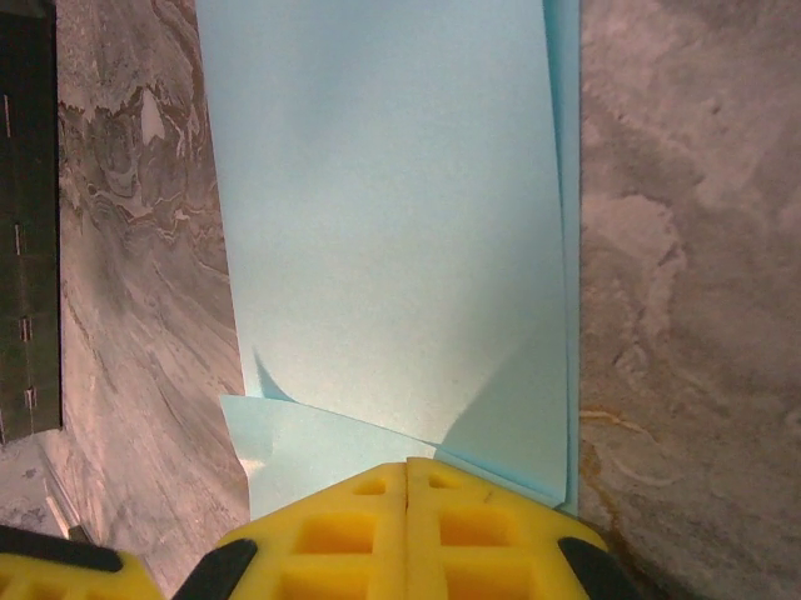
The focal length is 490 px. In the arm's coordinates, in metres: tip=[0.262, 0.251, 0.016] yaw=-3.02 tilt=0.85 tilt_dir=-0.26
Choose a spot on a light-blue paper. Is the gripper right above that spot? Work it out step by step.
Light-blue paper: at (396, 136)
Going straight down, the gripper lands at: (419, 479)
Gap right in the image ≈ -0.003 m
Gap up in the image ≈ 0.065 m
Image right, in the arm's axes = (cos(yaw), sin(yaw)) = (cos(-3.02), sin(-3.02)) = (-0.993, -0.121)
Image up, in the arm's axes = (-sin(yaw), cos(yaw)) = (0.121, -0.993)
Move = gap right * image right + gap up * image up = -0.003 * (-0.993, -0.121) + 0.065 * (0.121, -0.993) = (0.011, -0.064) m
New position = tip + move = (0.262, 0.251) + (0.011, -0.064) = (0.273, 0.187) m
Length of the move = sqrt(0.011^2 + (-0.064)^2) = 0.065 m
Lined up (within 0.02 m)? 0.065 >= 0.02, so no
